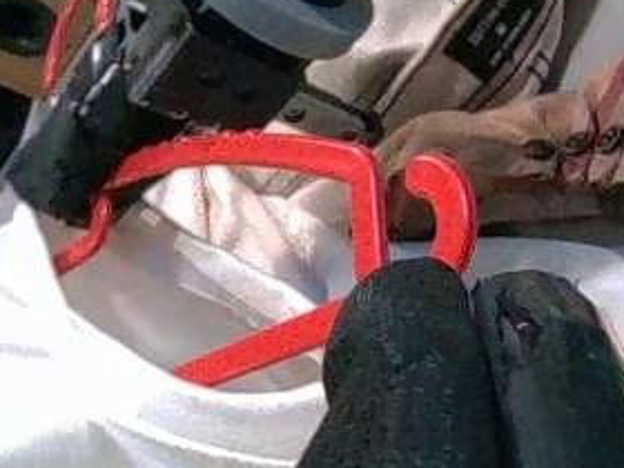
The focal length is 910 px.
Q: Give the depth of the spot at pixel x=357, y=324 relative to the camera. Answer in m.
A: 0.080 m
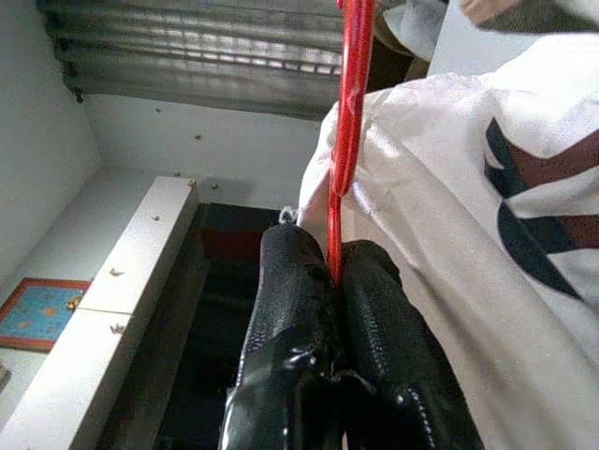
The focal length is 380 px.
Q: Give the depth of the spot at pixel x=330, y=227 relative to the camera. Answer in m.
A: 0.088 m
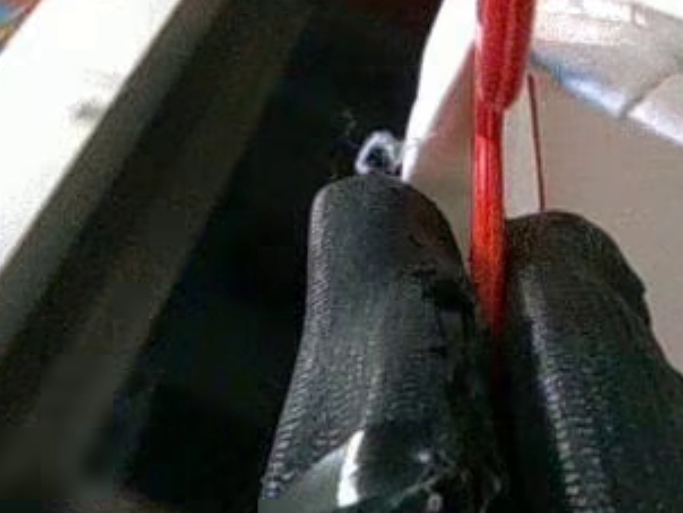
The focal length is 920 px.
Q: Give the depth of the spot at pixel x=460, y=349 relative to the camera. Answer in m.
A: 0.066 m
